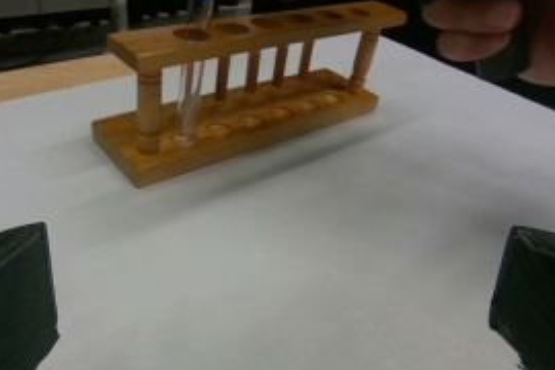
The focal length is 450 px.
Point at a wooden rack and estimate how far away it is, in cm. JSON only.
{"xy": [257, 114], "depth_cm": 34.5}
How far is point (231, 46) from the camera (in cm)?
26.4
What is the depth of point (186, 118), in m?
0.29
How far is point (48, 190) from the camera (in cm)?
27.5
